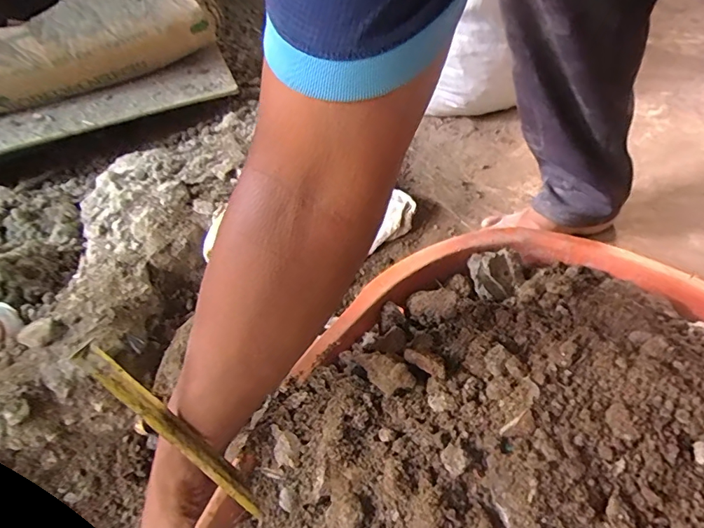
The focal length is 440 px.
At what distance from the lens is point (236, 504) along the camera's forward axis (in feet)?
1.058

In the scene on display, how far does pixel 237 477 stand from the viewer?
0.330 m

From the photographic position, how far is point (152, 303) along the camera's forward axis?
55.4 centimetres

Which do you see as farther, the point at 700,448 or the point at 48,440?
the point at 48,440

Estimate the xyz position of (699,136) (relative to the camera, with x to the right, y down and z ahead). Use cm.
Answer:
(59.8, -22.0, 76.4)

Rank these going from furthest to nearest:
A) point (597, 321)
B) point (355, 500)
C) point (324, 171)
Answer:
point (597, 321), point (355, 500), point (324, 171)

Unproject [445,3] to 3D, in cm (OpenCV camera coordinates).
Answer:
(3.9, -11.0, 18.6)

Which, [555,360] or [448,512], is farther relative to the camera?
[555,360]

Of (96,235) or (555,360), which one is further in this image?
(96,235)

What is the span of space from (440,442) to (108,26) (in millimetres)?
840

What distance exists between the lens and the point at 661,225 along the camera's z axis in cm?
65.1

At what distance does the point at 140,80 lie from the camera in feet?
2.670

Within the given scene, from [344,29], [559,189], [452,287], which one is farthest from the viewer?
[559,189]

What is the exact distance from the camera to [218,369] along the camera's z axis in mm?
291

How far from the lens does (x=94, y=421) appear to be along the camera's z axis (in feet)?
1.533

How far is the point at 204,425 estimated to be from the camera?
1.037 ft

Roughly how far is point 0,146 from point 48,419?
51.1 cm

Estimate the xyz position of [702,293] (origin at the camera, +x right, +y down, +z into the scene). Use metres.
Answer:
(0.314, 0.026, 0.397)

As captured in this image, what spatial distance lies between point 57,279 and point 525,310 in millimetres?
604

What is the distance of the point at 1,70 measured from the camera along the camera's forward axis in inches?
28.32

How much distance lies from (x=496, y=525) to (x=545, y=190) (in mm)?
467

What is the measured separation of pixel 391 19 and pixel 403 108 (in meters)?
0.042

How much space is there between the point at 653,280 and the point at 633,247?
25.6 centimetres
